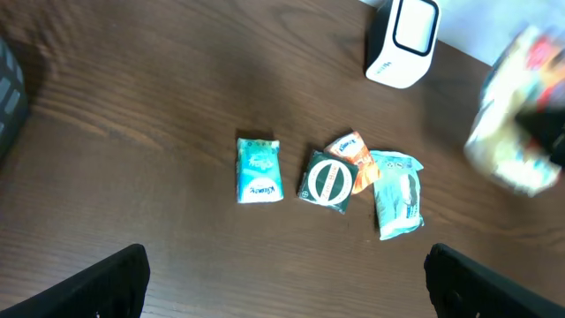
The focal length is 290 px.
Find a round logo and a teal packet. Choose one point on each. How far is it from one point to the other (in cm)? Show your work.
Round logo: pixel (338, 168), depth ≈ 36.0 cm
Teal packet: pixel (397, 185), depth ≈ 39.3 cm
Gap across the image ≈ 9.1 cm
Depth gap = 39.3 − 36.0 = 3.3 cm
Straight-line distance = √(gap across the image² + depth gap²) = √(9.1² + 3.3²) = 9.7 cm
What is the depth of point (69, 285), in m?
0.066
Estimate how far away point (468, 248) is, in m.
0.461
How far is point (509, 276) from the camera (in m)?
0.479
